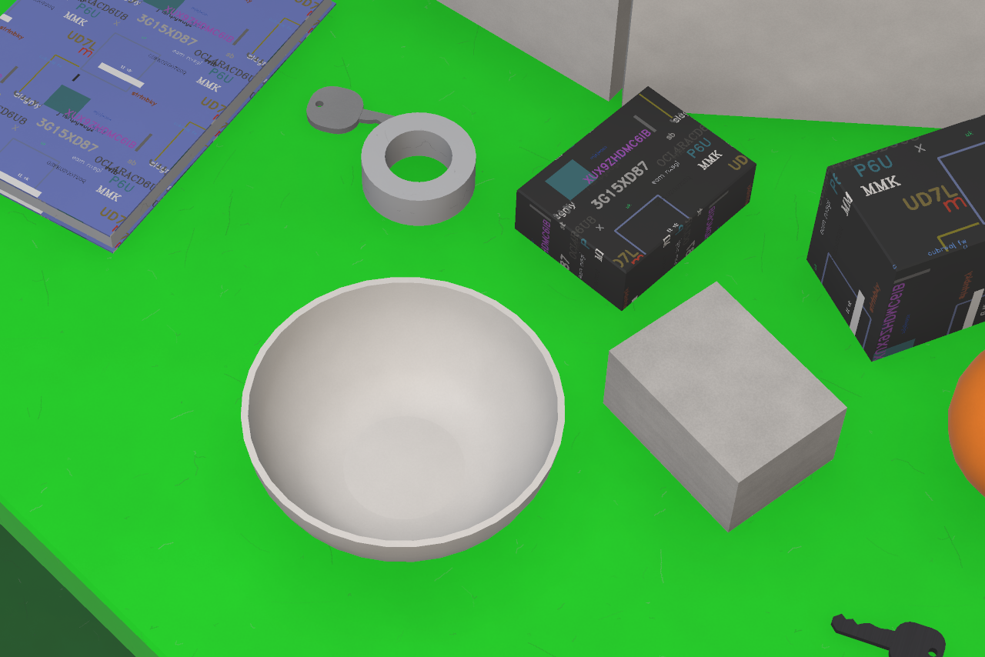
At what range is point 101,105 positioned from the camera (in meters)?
1.102

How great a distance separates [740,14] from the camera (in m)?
1.063

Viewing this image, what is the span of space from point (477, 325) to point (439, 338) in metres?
0.021

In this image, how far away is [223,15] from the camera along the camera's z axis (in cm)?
113.8

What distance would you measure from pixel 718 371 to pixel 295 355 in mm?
184

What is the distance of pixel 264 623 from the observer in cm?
95.6

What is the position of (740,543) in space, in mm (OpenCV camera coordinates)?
(107, 93, 984)

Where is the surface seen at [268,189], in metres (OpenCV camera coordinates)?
(-0.107, -0.066, 1.091)

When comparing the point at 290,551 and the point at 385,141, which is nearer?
the point at 290,551

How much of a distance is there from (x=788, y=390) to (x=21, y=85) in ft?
1.329

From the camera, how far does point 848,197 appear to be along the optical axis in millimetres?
1007

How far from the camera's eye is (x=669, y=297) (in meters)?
1.059

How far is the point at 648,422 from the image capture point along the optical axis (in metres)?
0.996

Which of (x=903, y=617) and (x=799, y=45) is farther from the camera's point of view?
(x=799, y=45)

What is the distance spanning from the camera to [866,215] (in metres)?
1.001

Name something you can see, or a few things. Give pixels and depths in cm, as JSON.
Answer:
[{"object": "key", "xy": [896, 640], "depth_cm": 95.4}]

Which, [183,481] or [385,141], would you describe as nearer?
[183,481]

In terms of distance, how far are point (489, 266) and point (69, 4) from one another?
0.259 metres
